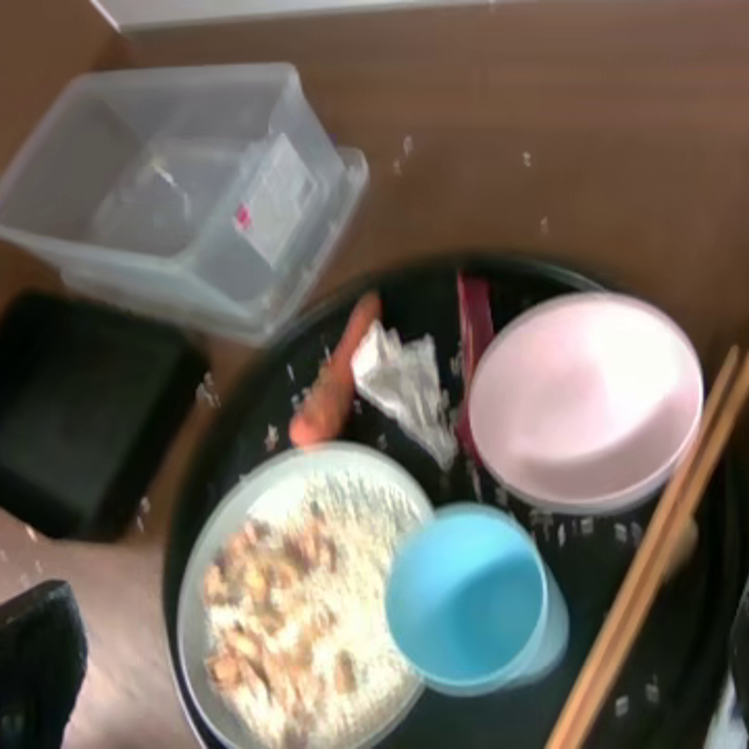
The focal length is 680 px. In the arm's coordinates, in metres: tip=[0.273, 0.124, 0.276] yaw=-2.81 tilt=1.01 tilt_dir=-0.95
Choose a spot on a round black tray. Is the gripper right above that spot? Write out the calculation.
Round black tray: pixel (668, 679)
Where the gripper would land: (643, 717)
Gap right in the picture ≈ 0.014 m
Gap up in the picture ≈ 0.016 m
Picture right, in the arm's axes = (cos(yaw), sin(yaw)) = (cos(-2.81), sin(-2.81)) = (-0.946, -0.326)
Picture up, in the arm's axes = (-sin(yaw), cos(yaw)) = (0.326, -0.946)
Move = gap right * picture right + gap up * picture up = 0.014 * (-0.946, -0.326) + 0.016 * (0.326, -0.946) = (-0.008, -0.020) m
Target = tip + move = (0.273, 0.124) + (-0.008, -0.020) = (0.265, 0.104) m
Length of the move = sqrt((-0.008)^2 + (-0.020)^2) = 0.022 m
Lined up (within 0.02 m)? 0.022 >= 0.02, so no
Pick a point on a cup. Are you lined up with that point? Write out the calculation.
Cup: pixel (475, 604)
Where the gripper would land: (643, 717)
Gap right in the picture ≈ -0.073 m
Gap up in the picture ≈ 0.054 m
Picture right, in the arm's axes = (cos(yaw), sin(yaw)) = (cos(-2.81), sin(-2.81)) = (-0.946, -0.326)
Picture up, in the arm's axes = (-sin(yaw), cos(yaw)) = (0.326, -0.946)
Move = gap right * picture right + gap up * picture up = -0.073 * (-0.946, -0.326) + 0.054 * (0.326, -0.946) = (0.087, -0.027) m
Target = tip + move = (0.273, 0.124) + (0.087, -0.027) = (0.360, 0.097) m
Length of the move = sqrt(0.087^2 + (-0.027)^2) = 0.091 m
Lined up (within 0.02 m)? 0.091 >= 0.02, so no
